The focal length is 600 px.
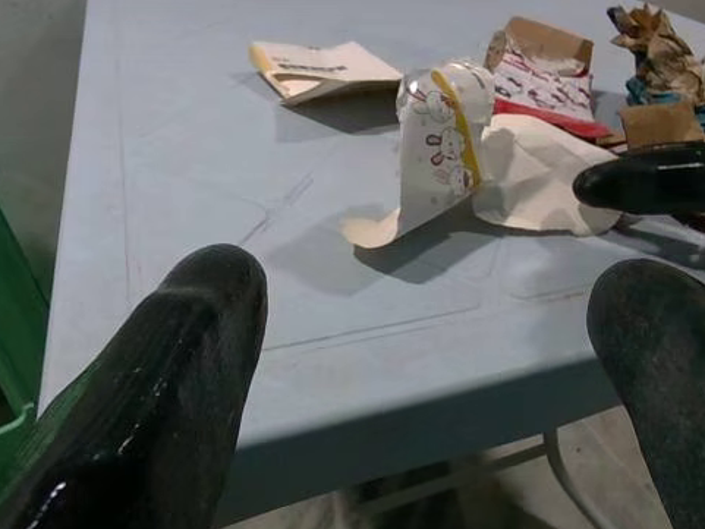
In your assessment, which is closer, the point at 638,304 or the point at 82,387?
the point at 82,387

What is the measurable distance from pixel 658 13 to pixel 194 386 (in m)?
0.481

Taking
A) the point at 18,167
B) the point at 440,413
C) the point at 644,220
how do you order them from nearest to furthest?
1. the point at 440,413
2. the point at 644,220
3. the point at 18,167

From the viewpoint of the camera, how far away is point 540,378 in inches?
9.07

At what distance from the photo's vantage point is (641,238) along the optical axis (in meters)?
0.306

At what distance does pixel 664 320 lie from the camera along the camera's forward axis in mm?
80

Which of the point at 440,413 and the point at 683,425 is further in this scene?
the point at 440,413

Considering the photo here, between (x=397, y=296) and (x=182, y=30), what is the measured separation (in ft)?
1.448

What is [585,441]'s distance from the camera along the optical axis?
1.058 meters

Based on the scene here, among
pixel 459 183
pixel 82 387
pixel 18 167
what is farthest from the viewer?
pixel 18 167

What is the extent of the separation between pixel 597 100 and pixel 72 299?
1.401ft

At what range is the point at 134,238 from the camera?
0.930ft

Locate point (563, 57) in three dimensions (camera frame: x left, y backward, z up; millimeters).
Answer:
(-172, -464, 169)

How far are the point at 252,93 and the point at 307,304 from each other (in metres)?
0.247

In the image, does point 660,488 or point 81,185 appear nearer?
point 660,488

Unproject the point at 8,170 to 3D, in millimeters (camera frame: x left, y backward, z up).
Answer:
(504, -888, 138)

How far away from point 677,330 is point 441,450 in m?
0.166

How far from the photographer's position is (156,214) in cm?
30.1

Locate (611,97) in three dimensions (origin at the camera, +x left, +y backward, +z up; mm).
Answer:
(-226, -494, 145)

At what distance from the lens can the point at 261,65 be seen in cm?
45.2

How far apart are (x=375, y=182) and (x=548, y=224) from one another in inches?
3.92

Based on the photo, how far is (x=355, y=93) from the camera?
435mm

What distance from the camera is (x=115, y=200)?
311mm
